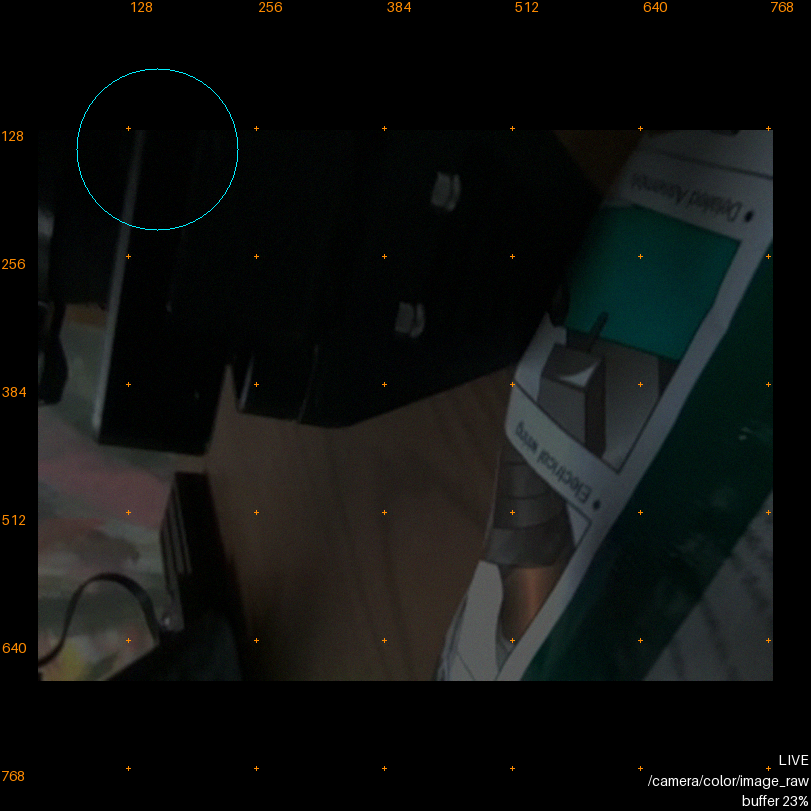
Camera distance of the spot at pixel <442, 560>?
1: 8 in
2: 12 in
1
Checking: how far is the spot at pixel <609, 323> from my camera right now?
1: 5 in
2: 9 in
1
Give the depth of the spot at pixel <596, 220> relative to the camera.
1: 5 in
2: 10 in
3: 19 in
1
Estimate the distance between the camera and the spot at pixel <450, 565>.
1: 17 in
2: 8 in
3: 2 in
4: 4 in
2
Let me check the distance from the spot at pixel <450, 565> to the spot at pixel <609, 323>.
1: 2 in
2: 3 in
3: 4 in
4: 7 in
3
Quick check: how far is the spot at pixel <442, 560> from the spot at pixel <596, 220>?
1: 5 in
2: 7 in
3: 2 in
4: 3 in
1
